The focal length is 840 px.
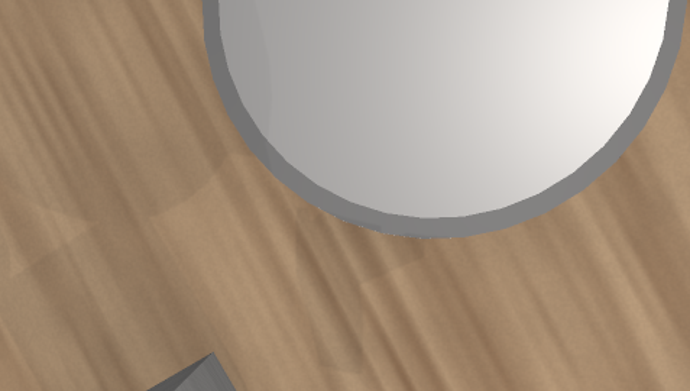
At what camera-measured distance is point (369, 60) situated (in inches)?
5.92

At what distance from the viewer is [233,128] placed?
7.40 inches

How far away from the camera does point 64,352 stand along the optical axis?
0.193 m

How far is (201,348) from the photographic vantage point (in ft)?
0.625

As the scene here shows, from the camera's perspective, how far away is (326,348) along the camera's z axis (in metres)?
0.188

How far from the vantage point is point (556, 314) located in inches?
7.28

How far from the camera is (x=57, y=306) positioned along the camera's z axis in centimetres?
19.2

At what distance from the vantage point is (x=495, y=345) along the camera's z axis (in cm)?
18.6
